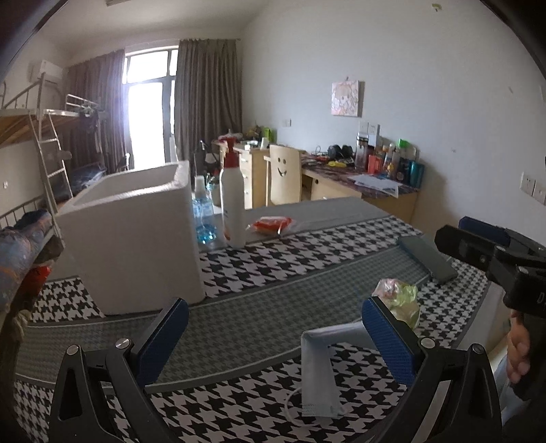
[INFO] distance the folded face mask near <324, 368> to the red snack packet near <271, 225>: 30.1 centimeters.
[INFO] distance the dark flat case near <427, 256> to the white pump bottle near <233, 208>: 40.0 centimeters.
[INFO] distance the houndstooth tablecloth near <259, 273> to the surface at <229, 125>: 366.0 centimeters.
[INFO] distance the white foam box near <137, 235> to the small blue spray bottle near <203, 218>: 19.7 centimeters.
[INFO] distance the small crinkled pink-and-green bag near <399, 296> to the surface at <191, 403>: 28.0 centimeters.
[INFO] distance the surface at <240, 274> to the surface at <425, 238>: 47.3 centimeters.
